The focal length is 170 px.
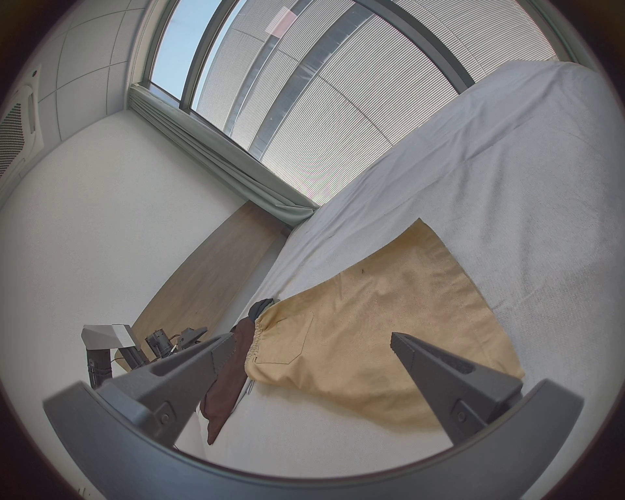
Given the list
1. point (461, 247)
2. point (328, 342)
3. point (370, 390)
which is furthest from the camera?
point (328, 342)

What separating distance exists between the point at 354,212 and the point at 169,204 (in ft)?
4.150

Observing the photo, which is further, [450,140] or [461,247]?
[450,140]

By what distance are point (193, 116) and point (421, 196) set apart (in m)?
1.870

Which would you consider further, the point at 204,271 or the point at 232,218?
the point at 232,218

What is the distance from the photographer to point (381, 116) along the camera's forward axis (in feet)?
2.615

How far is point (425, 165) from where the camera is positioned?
38.0 centimetres

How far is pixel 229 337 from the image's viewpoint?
0.086m

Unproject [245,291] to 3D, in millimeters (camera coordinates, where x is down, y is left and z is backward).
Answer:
(262, 427, -1041)

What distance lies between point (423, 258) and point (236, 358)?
0.554 m

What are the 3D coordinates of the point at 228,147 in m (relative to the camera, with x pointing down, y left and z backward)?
(-0.780, 0.623, -1.073)

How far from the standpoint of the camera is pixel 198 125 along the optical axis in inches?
38.27

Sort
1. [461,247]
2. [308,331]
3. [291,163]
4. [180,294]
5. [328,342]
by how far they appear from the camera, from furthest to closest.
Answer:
[291,163] > [180,294] > [308,331] > [328,342] > [461,247]

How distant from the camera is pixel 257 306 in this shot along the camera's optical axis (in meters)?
0.604

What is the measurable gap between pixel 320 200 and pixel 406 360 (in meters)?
1.307

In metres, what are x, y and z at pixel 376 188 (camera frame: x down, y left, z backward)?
(-0.227, -0.241, -0.573)

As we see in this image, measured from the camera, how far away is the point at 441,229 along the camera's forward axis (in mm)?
224

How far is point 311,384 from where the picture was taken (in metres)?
0.191

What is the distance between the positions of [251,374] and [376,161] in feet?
3.565

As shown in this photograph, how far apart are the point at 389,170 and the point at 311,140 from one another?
2.233 feet

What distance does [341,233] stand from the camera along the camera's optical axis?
1.825 feet

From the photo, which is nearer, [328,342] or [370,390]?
[370,390]

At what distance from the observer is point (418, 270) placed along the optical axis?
0.653 feet
